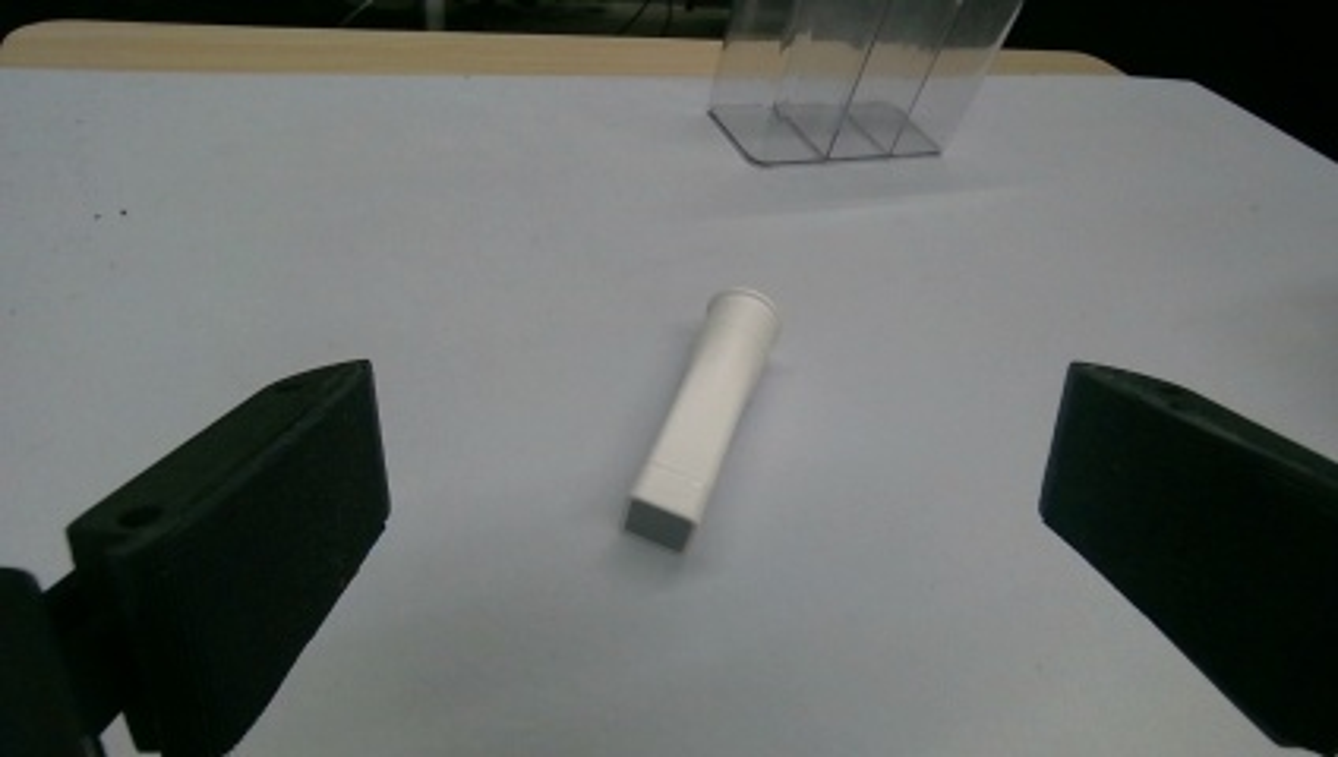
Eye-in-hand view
<question>Which has the larger depth value, the holder located at (853, 80) or the tube located at (705, 411)?</question>
<answer>My answer is the holder.</answer>
<question>Before I pick it up, is the tube located at (705, 411) wider than 0.8 cm? Write 1 for yes and 0 for no.</question>
<answer>1</answer>
